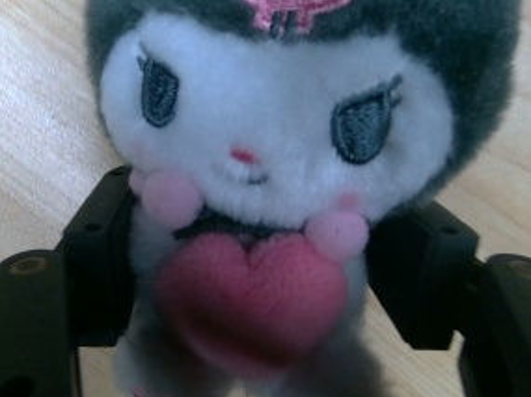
### I'm curious how wide the pink heart at <250, 304> is. (in centimetres)
2.8

### So how far is the pink heart at <250, 304> from the small plush toy at <302, 81> (centimetres)?
3.8

